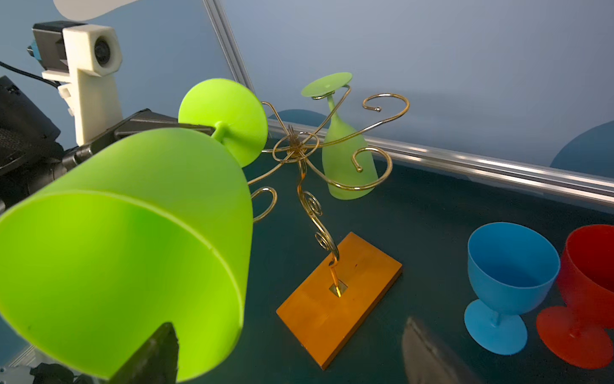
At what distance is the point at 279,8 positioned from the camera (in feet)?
2.135

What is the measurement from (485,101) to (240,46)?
2.122 feet

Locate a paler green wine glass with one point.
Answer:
(345, 159)

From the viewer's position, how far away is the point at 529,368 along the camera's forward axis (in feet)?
1.369

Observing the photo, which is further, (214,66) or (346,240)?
(214,66)

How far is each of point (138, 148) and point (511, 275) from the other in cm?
45.7

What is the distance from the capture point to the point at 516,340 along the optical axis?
17.25 inches

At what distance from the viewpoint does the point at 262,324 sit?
54.4 centimetres

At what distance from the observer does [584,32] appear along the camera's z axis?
405 mm

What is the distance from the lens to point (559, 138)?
0.514m

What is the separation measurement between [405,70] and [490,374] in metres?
0.484

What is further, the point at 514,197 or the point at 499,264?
the point at 514,197

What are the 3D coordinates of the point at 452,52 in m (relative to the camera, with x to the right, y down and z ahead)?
(0.252, -0.230, 0.508)

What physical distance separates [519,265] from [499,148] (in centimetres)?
27.6

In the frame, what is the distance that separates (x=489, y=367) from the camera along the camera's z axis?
428mm

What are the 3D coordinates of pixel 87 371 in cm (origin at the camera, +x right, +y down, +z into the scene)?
(-9.1, 6.9, 11.6)

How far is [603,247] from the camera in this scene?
1.181 feet

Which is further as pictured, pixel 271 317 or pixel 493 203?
pixel 493 203
